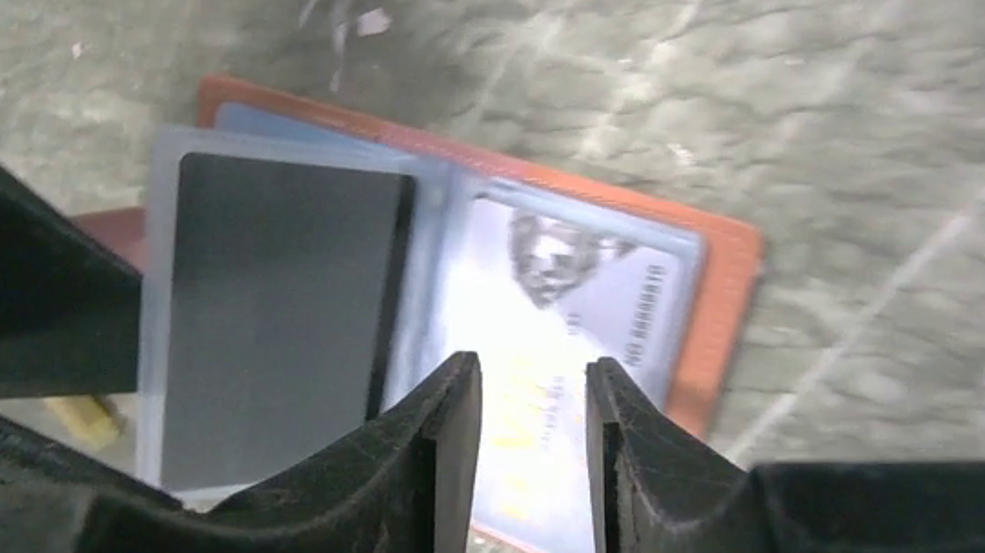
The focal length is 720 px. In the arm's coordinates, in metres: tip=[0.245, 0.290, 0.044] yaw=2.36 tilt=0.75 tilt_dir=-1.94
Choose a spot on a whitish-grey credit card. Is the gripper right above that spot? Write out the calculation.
Whitish-grey credit card: pixel (543, 293)
Where the gripper would land: (583, 333)
Offset right in the image ≈ -0.011 m
Offset up in the image ≈ 0.009 m
Image right, in the arm's axes = (cos(yaw), sin(yaw)) = (cos(2.36), sin(2.36)) = (-0.710, 0.704)
Image up, in the arm's axes = (-sin(yaw), cos(yaw)) = (-0.704, -0.710)
Move = offset right × image right + offset up × image up = -0.011 × (-0.710, 0.704) + 0.009 × (-0.704, -0.710) = (0.001, -0.014) m
New position = tip + move = (0.245, 0.290) + (0.001, -0.014) = (0.246, 0.276) m
Length of the move = √(0.001² + (-0.014)²) = 0.014 m
Lined up (within 0.02 m)? 0.014 < 0.02, so yes
